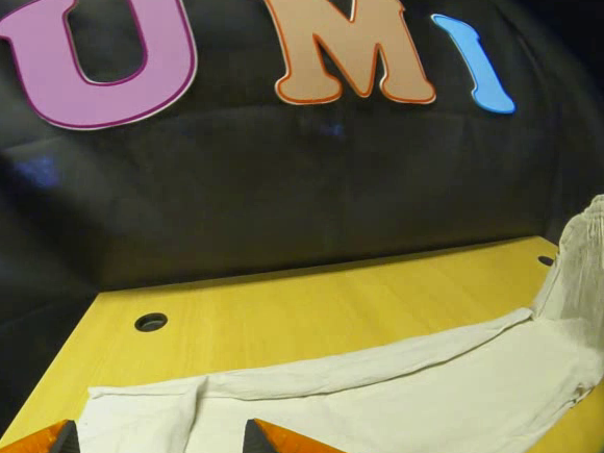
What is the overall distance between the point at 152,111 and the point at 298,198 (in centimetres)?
26.8

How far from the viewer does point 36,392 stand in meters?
0.257

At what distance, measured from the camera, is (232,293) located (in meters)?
0.536

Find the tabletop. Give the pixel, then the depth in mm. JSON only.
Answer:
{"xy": [308, 319], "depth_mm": 457}

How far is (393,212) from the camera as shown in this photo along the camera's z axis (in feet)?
1.991

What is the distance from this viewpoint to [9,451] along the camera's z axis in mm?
54

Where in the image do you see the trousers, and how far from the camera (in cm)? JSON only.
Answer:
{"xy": [329, 412], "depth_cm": 27.6}

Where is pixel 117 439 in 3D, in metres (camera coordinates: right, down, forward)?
(-0.151, 0.223, 0.210)

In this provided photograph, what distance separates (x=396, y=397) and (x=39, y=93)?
0.631 meters

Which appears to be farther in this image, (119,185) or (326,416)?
(119,185)

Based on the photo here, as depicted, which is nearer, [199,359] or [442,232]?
[199,359]

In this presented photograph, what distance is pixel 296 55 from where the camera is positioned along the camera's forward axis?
1.458 feet

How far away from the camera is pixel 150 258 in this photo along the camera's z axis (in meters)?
0.530

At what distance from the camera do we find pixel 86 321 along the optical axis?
17.19 inches

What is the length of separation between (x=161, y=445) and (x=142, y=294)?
37.5 centimetres

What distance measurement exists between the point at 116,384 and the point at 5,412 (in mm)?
514

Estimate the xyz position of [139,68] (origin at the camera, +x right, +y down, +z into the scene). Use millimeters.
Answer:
(-193, -264, 383)

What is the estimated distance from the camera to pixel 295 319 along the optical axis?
45.7 centimetres

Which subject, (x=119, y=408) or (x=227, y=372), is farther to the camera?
(x=227, y=372)
